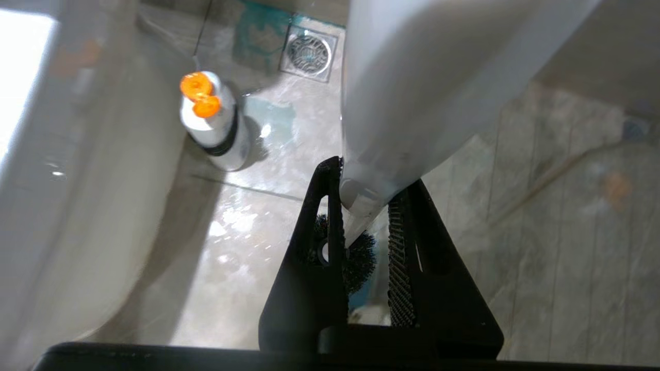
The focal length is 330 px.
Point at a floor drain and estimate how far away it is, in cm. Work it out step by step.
Location: (309, 53)
Edge pixels: (284, 46), (333, 60)
Size in the image = √((333 − 284)² + (60 − 46)²) = 51 px
Real size ≈ 10.1 cm
Distance from the camera = focal length × real size ÷ size in the image = 330 × 10.1 ÷ 51 = 65.4 cm
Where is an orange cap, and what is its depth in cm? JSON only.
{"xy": [207, 106], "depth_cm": 34.7}
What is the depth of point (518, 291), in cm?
62.7
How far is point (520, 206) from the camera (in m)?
0.666
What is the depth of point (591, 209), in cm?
68.2
